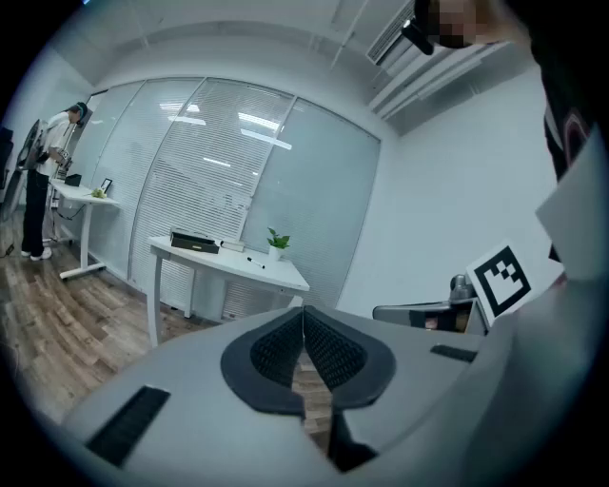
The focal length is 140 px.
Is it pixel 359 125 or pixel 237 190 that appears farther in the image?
pixel 359 125

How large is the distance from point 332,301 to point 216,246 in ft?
3.94

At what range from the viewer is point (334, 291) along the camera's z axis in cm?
139.7

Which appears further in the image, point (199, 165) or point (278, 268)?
point (199, 165)

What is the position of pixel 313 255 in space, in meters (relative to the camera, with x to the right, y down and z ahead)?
(0.101, 0.147, 1.320)

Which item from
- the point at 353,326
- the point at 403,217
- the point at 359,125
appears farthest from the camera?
the point at 359,125

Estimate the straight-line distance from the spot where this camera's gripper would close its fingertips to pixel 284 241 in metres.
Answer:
0.99

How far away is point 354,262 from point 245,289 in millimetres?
1073

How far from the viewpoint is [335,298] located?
1.40 metres

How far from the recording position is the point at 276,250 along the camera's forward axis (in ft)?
3.35

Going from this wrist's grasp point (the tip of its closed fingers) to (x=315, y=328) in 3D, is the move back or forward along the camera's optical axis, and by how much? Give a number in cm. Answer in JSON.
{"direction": "back", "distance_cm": 1.9}

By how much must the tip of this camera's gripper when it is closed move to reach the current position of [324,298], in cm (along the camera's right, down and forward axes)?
(21.7, 53.8, 126.6)

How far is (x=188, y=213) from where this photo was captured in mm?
1039

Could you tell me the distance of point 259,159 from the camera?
115.1 centimetres

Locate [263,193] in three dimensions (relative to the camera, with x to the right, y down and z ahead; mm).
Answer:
(-339, -397, 1182)

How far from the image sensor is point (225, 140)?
3.491ft

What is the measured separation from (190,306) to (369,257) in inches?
69.85

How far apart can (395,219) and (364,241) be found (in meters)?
0.40

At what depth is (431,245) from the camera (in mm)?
919

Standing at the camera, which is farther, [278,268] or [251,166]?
[251,166]

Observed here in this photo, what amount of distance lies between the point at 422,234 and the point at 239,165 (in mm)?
1684

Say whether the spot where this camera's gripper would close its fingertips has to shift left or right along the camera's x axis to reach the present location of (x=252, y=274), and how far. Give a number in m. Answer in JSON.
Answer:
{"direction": "left", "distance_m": 0.230}

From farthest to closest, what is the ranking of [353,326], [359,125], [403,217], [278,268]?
[359,125], [403,217], [278,268], [353,326]

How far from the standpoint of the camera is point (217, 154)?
41.77 inches

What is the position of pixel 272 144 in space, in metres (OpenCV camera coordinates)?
(-0.275, -0.880, 1.166)

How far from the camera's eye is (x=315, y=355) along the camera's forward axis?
0.09 meters

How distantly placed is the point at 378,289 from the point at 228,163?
1.80m
